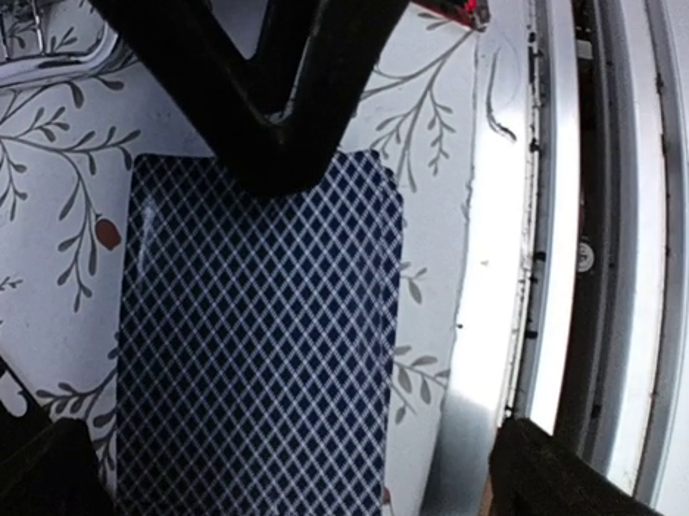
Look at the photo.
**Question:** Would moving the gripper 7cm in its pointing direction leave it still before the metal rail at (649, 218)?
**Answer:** No.

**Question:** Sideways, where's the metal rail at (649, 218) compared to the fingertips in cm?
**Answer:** Right by 10.0cm.

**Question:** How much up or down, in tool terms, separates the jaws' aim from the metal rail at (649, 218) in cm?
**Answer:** Up by 3.2cm.

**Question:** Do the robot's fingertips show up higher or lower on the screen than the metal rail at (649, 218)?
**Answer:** Lower.

